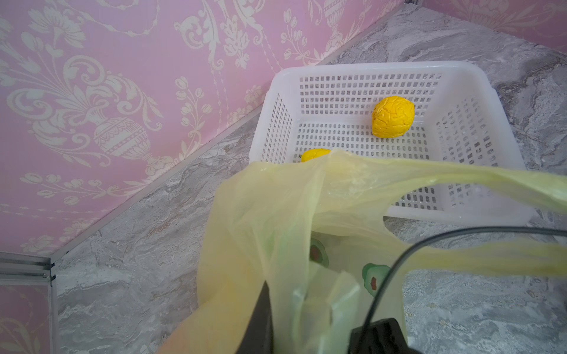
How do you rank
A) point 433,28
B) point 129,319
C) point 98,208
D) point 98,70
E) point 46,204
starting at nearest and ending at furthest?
point 98,70 → point 129,319 → point 46,204 → point 98,208 → point 433,28

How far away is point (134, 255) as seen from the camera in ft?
1.296

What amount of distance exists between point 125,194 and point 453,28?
91.4 cm

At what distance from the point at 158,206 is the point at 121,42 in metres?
0.289

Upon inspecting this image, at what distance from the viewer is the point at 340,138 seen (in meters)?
0.424

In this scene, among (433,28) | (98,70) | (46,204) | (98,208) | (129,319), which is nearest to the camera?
(98,70)

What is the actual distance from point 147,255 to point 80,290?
14.1 cm

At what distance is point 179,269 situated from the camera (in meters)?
0.367

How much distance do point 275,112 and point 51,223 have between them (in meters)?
0.508

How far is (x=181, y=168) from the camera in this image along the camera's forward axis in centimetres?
47.3

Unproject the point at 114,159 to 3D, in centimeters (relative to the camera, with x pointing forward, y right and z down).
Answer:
(40.4, -33.9, -2.7)

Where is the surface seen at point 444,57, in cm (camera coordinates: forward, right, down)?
(48.1, 39.5, -26.3)

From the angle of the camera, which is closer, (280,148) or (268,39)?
(280,148)

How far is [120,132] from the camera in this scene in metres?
0.378

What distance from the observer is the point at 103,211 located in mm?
458

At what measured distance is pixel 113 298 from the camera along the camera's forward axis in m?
0.364

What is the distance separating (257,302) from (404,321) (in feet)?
1.003

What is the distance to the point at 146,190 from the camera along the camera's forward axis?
0.463m

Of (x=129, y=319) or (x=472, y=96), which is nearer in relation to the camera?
(x=472, y=96)

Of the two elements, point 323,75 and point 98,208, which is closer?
point 323,75

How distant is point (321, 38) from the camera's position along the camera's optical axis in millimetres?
524

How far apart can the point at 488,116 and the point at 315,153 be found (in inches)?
9.89

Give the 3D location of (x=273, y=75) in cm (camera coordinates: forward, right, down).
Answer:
(50.6, -2.1, -23.4)
